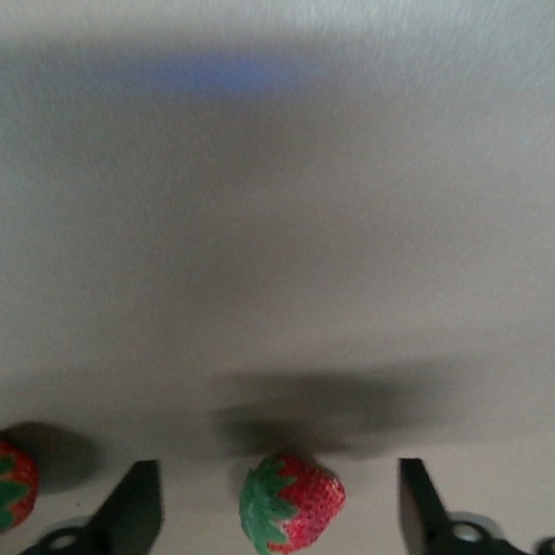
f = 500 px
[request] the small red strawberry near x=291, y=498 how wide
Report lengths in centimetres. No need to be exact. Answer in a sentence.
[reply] To fit around the small red strawberry near x=291, y=498, the fingers should spread 3 cm.
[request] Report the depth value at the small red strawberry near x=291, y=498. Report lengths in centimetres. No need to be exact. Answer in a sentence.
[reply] Relative to the camera, the small red strawberry near x=291, y=498 sits at a depth of 16 cm.
